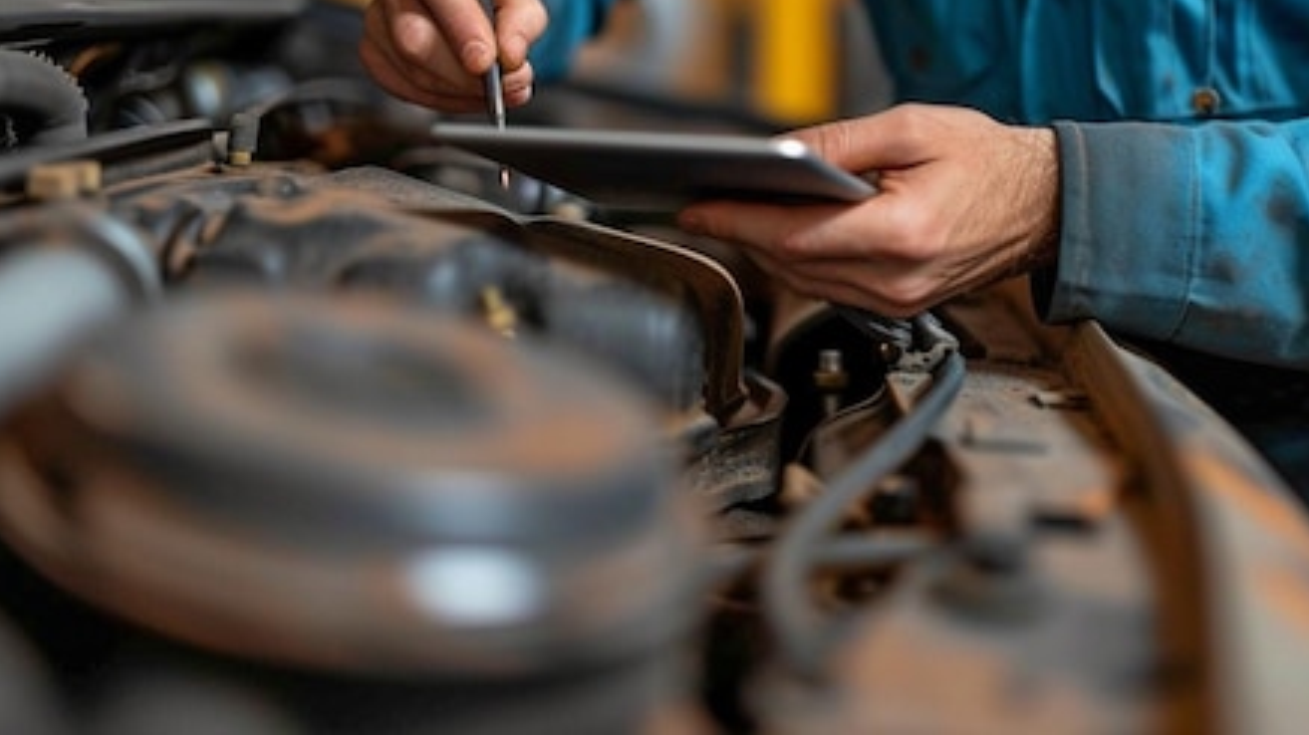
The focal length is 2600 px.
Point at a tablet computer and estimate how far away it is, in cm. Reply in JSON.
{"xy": [658, 165], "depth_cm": 116.5}
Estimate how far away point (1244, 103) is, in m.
1.45
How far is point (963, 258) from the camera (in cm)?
124.7
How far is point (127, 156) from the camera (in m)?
1.25
